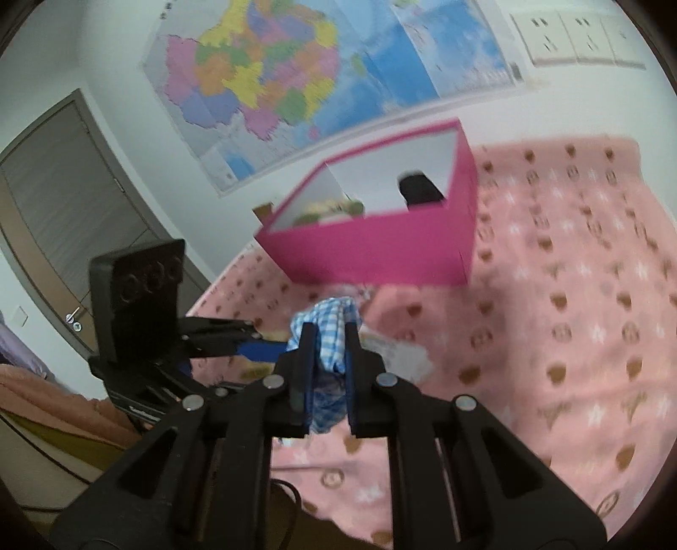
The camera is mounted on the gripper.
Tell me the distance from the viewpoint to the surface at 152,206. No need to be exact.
About 127 centimetres
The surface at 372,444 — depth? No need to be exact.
About 18 centimetres
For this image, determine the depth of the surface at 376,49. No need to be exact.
About 31 centimetres
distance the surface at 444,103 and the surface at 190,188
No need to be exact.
About 99 centimetres
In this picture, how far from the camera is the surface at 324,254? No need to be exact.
About 33 centimetres
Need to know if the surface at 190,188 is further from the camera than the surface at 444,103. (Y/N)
Y
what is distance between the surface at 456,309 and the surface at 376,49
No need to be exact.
About 41 centimetres
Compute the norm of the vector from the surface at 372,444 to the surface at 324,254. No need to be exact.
About 23 centimetres
